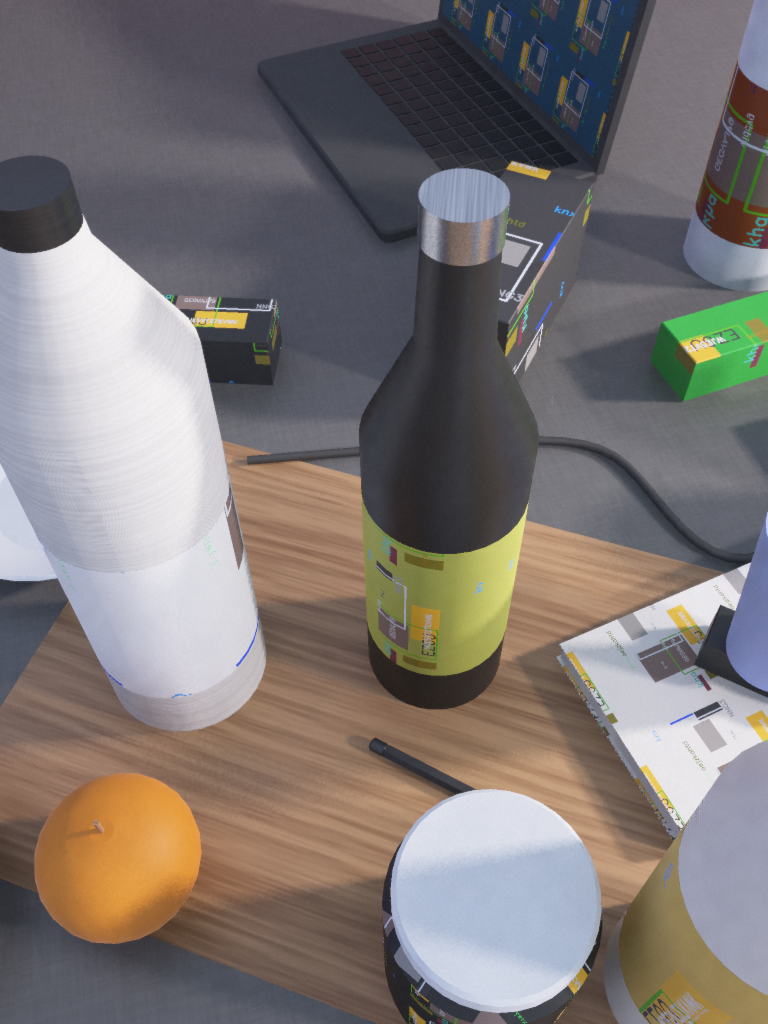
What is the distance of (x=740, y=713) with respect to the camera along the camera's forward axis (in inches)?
20.11

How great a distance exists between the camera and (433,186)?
1.042 ft

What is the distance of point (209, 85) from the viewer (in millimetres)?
935

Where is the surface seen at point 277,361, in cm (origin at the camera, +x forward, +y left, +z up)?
(69.6, 7.7, 10.9)

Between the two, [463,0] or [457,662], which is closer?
[457,662]

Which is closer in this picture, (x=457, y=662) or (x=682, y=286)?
(x=457, y=662)

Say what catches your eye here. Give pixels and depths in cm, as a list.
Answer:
- pencil [418,767]: 50.3 cm

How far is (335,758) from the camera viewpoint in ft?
1.69

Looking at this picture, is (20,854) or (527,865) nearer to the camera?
(527,865)

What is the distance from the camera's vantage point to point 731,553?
58.6 cm

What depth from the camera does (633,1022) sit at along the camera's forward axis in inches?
16.38

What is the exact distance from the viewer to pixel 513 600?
0.57m

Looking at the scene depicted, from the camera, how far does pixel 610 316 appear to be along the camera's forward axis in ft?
2.38

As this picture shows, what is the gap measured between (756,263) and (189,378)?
524mm

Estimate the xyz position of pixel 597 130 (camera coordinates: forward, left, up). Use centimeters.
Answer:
(80.4, -17.9, 31.9)

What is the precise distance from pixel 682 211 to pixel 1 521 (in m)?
0.59

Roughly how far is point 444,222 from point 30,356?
0.15 meters

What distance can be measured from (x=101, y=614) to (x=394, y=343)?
0.35 metres
